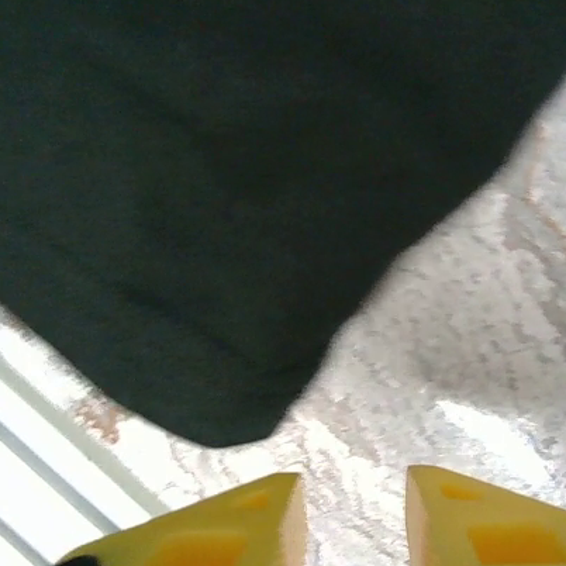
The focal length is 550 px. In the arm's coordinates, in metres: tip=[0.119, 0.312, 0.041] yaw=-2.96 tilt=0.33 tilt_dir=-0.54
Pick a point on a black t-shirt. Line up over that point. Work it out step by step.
Black t-shirt: at (179, 151)
Spot straight below the gripper: (386, 419)
Offset right in the picture: about -0.041 m
Offset up in the picture: about 0.057 m
Picture right, in the arm's axes = (cos(yaw), sin(yaw)) = (cos(-2.96), sin(-2.96)) = (-0.984, -0.181)
Picture up, in the arm's axes = (-sin(yaw), cos(yaw)) = (0.181, -0.984)
Move = offset right * picture right + offset up * picture up = -0.041 * (-0.984, -0.181) + 0.057 * (0.181, -0.984) = (0.051, -0.049) m
New position = tip + move = (0.119, 0.312) + (0.051, -0.049) = (0.170, 0.263) m
Length of the move = sqrt(0.051^2 + (-0.049)^2) = 0.071 m
Lined up to begin with (within 0.02 m)? 0.071 >= 0.02, so no
